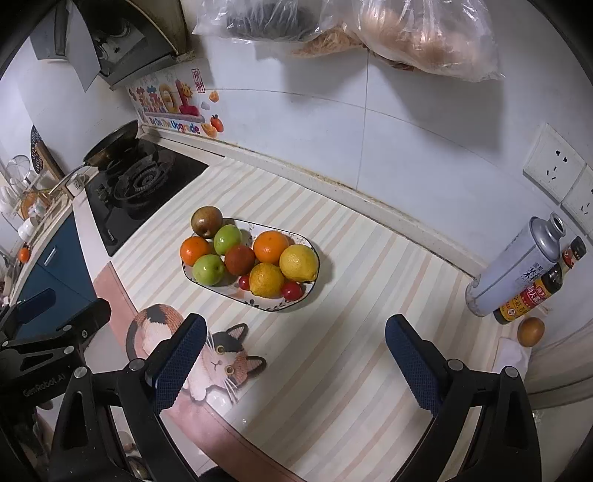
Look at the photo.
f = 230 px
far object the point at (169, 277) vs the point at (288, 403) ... the point at (169, 277)
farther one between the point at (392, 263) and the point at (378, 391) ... the point at (392, 263)
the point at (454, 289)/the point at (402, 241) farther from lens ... the point at (402, 241)
